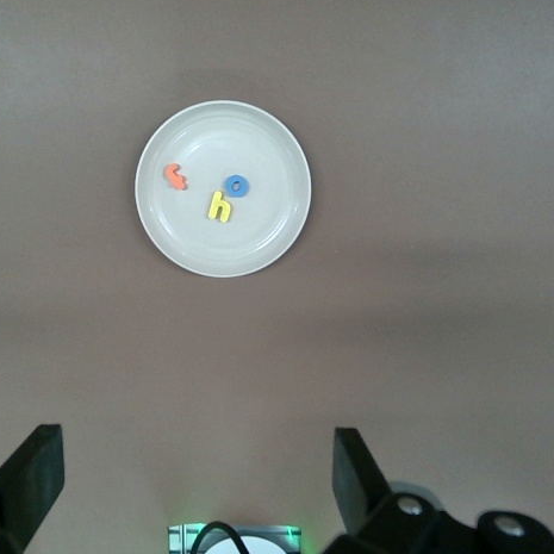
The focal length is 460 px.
1. Where in the image can you see a beige plate?
(x=254, y=246)
